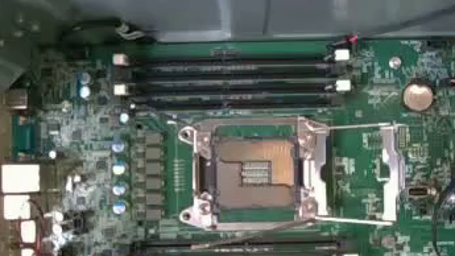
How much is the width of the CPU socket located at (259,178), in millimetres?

About 87 millimetres across.

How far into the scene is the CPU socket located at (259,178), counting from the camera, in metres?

0.356 metres from the camera.

